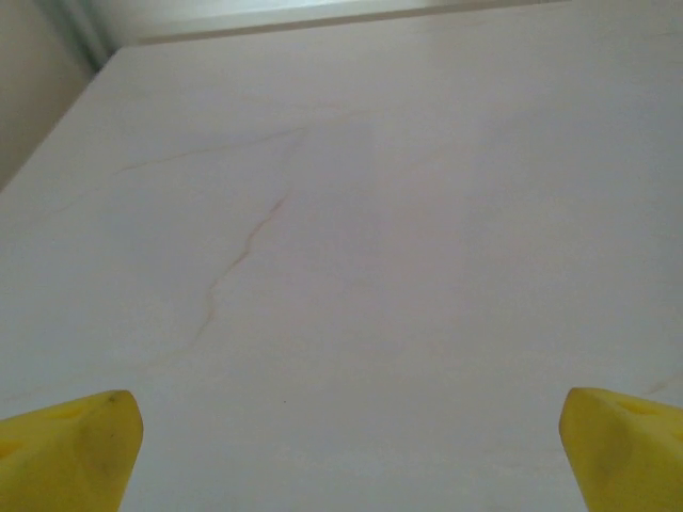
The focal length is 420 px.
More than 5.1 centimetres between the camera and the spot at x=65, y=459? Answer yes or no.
Yes.
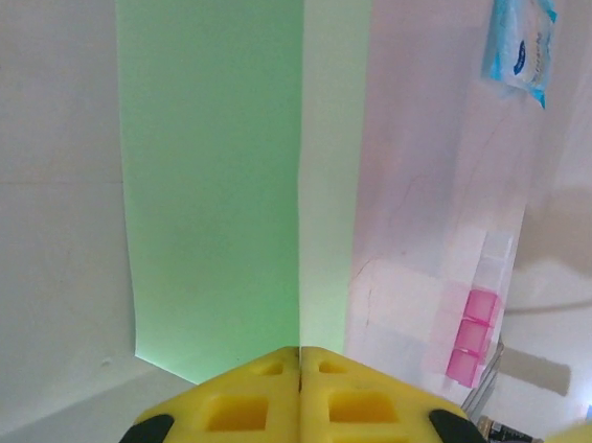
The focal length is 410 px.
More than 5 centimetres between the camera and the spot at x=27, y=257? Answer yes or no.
Yes.
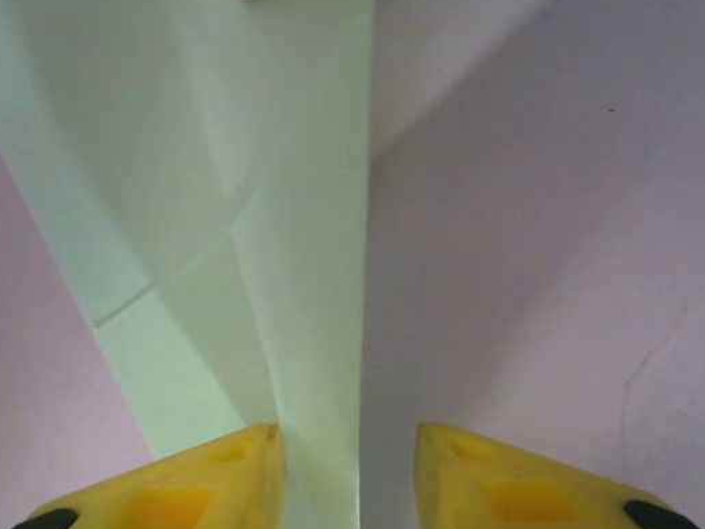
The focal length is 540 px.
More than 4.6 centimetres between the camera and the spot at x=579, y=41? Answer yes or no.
Yes.
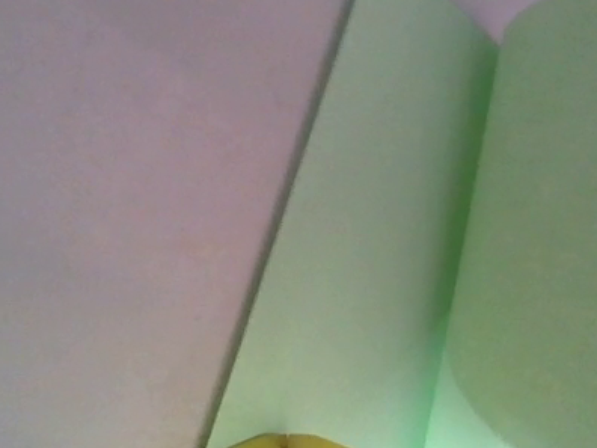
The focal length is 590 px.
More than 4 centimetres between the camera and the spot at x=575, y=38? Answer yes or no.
Yes.
